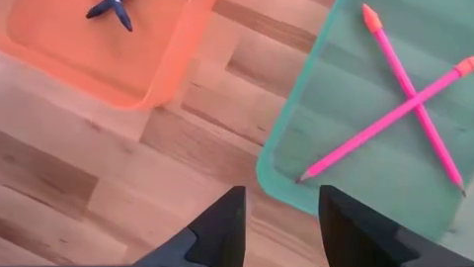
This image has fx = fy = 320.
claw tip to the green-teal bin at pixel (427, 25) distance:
9.9 inches
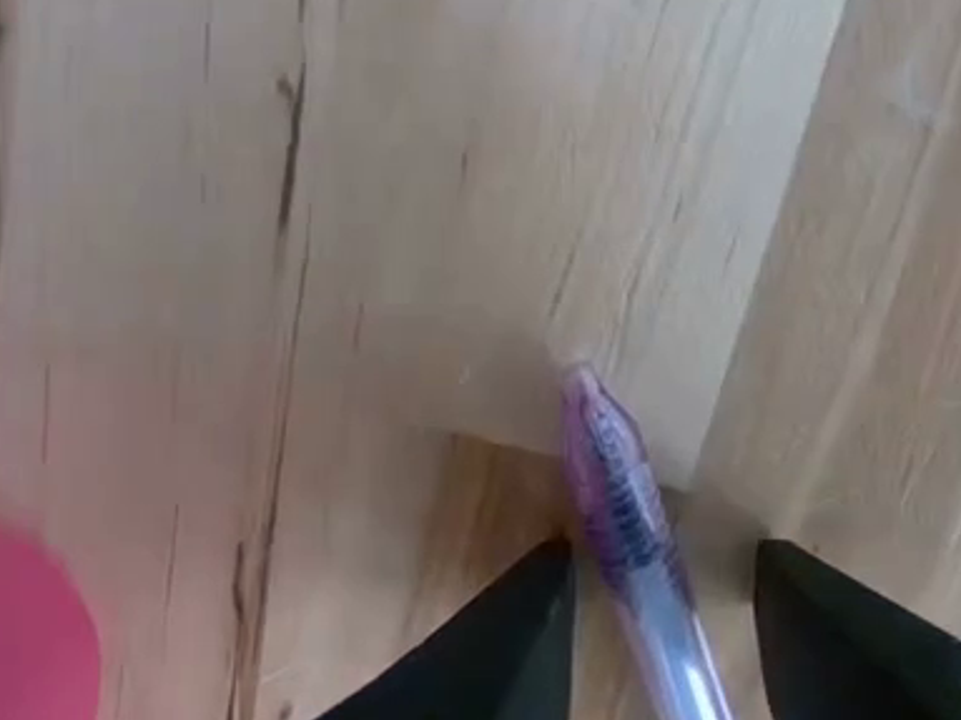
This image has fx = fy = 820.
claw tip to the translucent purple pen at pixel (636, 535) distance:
0.4 inches
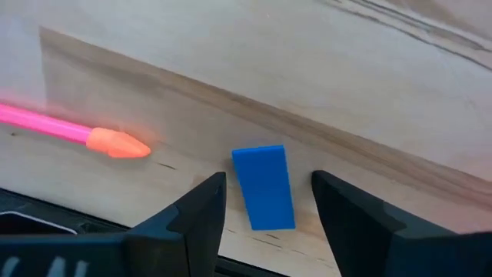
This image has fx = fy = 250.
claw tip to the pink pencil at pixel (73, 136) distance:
3.2 inches
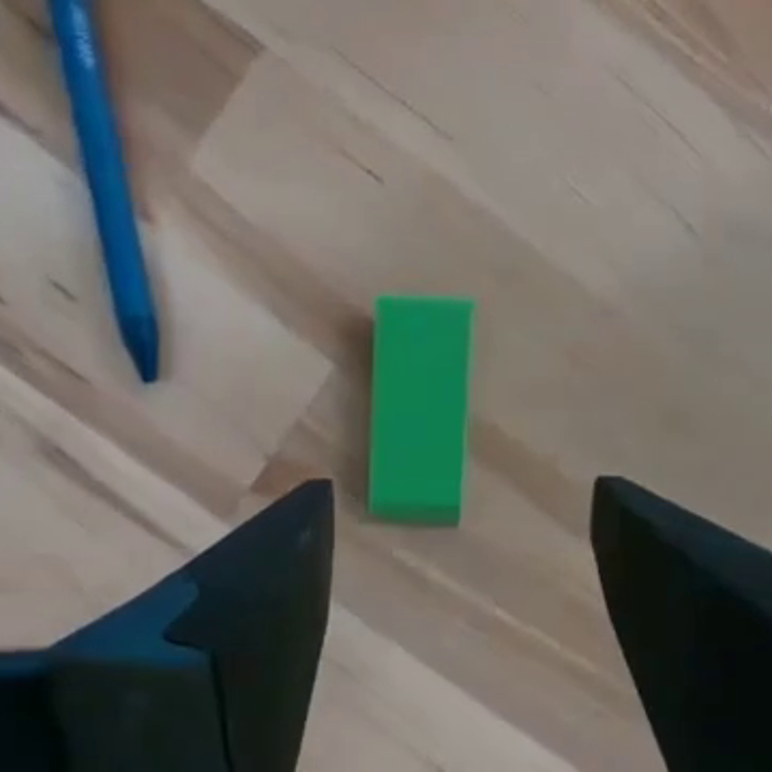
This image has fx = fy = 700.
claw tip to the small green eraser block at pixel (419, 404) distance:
1.5 inches
